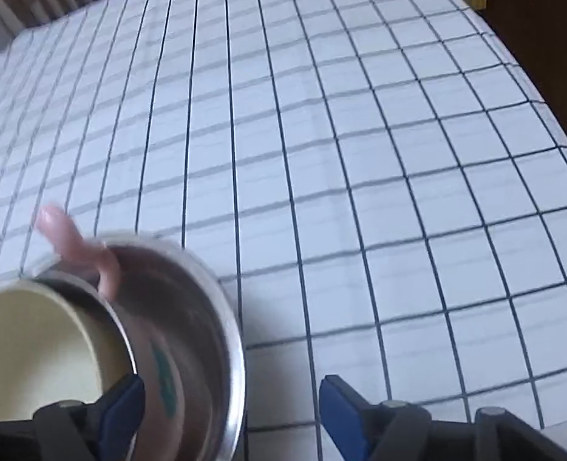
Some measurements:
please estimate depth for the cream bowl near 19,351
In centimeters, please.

Approximately 17cm

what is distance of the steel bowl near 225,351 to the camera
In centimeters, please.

Approximately 19cm

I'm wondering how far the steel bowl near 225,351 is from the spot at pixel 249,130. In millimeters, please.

Approximately 196mm

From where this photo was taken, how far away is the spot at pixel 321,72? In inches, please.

Approximately 14in

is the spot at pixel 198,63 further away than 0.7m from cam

No

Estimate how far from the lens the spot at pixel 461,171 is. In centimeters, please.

Approximately 27cm

